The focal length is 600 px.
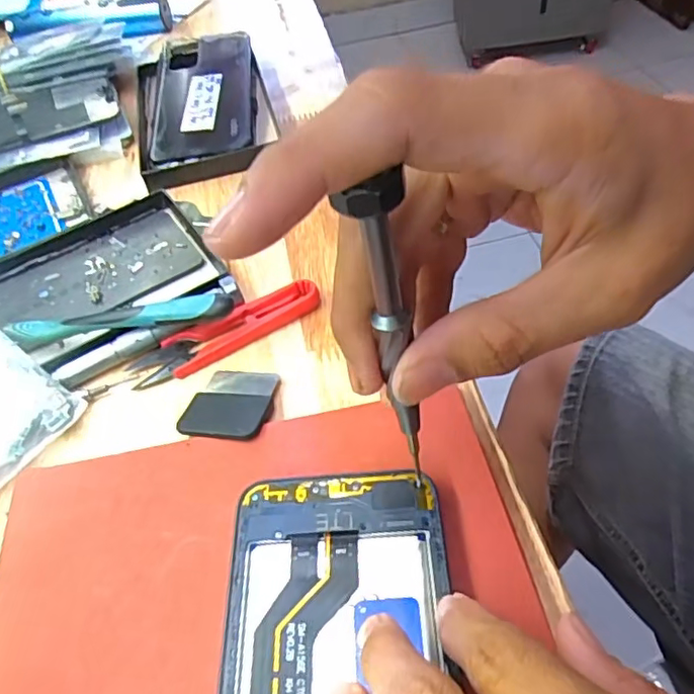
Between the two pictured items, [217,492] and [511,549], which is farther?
[217,492]

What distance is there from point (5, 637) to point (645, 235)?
247mm

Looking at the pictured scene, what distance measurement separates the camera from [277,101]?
45.1 centimetres

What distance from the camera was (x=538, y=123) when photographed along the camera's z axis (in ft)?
0.42

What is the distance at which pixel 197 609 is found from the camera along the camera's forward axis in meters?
0.21

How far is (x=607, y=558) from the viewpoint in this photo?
453 mm

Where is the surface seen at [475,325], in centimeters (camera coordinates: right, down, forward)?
(3.5, -0.6, 15.9)

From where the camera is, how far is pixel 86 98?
43.5 cm

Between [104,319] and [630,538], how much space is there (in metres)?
0.38

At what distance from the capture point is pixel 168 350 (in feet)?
0.99

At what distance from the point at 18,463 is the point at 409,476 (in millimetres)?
169

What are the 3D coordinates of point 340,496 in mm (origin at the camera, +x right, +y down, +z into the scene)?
(-3, 57, 228)

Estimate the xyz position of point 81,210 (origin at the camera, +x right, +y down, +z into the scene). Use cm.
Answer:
(-17.0, -8.7, 38.2)

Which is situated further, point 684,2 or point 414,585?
point 684,2

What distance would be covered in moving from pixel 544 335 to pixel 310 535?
115 millimetres

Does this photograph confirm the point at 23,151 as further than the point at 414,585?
Yes

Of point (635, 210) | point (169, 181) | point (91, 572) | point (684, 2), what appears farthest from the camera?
point (684, 2)

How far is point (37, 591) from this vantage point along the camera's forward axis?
22.3cm

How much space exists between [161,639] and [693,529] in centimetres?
35.4

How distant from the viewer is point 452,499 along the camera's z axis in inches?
8.99

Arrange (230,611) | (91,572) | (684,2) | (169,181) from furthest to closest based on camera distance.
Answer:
(684,2) → (169,181) → (91,572) → (230,611)

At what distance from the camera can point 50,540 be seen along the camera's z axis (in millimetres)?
235

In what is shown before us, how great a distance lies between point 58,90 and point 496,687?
1.576 ft
